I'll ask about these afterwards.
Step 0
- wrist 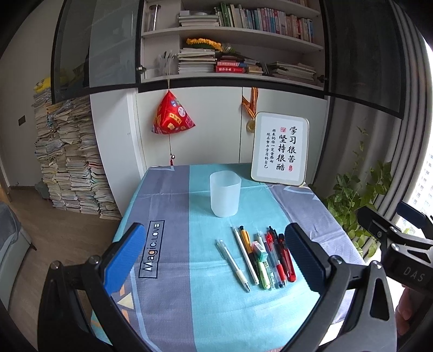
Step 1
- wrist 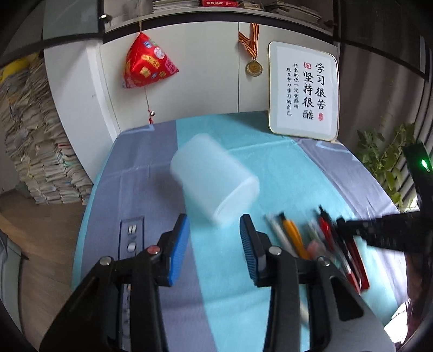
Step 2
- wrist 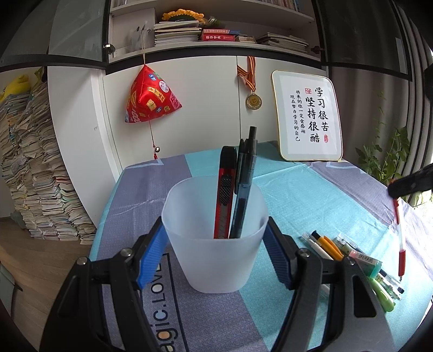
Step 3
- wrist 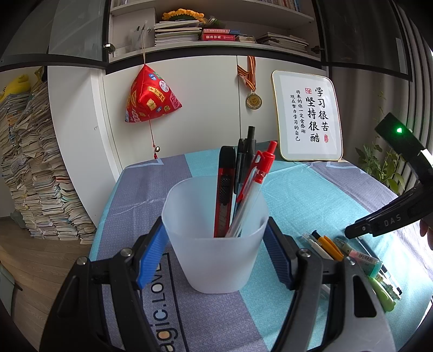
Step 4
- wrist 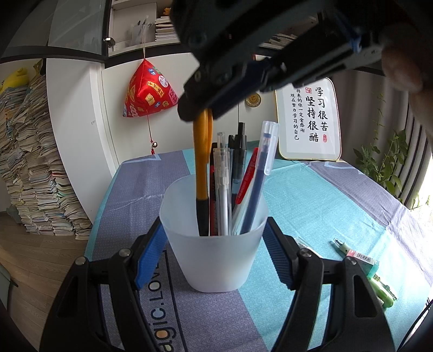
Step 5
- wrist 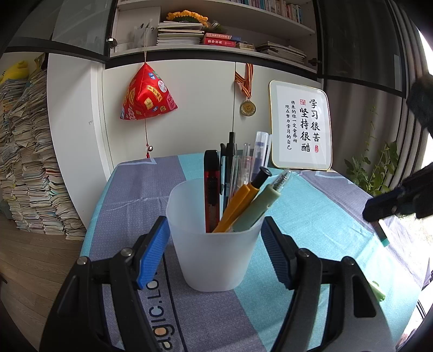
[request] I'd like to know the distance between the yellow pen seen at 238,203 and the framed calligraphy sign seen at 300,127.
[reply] approximately 14.7 inches
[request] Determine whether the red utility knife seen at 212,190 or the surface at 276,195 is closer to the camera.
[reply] the surface at 276,195
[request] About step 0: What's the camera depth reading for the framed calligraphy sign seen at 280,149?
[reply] approximately 20.8 inches
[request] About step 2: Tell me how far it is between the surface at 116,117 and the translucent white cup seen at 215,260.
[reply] approximately 25.1 inches
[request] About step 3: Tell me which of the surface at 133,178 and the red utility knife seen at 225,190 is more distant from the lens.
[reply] the surface at 133,178
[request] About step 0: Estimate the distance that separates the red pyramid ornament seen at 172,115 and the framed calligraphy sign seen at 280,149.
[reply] approximately 17.4 inches
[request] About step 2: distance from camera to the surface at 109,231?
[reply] approximately 8.0 inches
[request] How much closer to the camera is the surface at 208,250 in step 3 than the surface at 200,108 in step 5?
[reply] 20.1 inches
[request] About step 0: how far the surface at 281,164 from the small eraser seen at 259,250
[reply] approximately 13.1 inches
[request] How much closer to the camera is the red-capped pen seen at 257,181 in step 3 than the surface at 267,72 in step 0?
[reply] 27.6 inches
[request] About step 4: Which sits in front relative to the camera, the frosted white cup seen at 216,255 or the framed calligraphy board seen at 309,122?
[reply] the frosted white cup
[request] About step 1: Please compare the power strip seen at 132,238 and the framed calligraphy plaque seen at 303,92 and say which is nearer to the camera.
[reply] the power strip
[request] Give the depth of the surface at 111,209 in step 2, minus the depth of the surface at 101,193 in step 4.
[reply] -13.1 inches
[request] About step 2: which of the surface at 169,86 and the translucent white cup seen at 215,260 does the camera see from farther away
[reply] the surface at 169,86
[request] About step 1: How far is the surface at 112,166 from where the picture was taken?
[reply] approximately 11.7 inches
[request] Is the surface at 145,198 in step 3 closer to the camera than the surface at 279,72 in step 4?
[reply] no
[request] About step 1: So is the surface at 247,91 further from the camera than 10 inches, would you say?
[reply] yes
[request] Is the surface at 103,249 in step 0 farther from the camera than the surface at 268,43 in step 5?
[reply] yes
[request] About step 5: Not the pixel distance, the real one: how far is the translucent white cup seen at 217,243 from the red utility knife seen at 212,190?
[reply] approximately 1.9 inches
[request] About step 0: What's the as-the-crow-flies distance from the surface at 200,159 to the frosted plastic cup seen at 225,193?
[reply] approximately 21.0 inches
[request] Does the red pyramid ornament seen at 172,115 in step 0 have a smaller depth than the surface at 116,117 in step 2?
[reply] no
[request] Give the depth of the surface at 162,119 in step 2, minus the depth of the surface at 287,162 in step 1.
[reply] 11.0 inches
